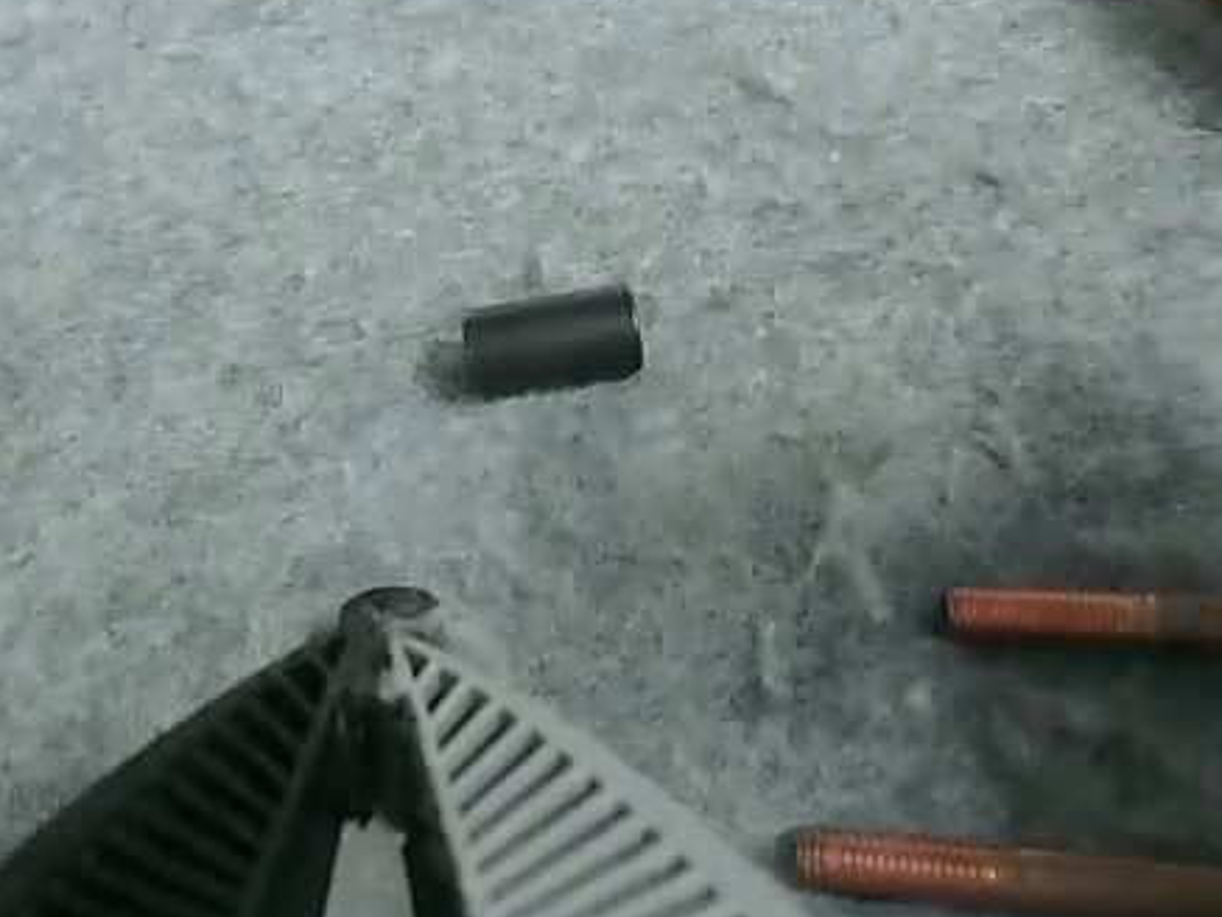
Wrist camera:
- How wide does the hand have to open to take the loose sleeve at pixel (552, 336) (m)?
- 0.018 metres
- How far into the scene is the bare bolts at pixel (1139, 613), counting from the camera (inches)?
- 7.6 inches
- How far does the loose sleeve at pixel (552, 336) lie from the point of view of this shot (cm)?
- 24.5 centimetres
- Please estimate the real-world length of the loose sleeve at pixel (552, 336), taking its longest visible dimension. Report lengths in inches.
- 1.4 inches
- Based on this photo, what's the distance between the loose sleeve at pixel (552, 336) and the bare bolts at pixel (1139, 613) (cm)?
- 11.0 centimetres
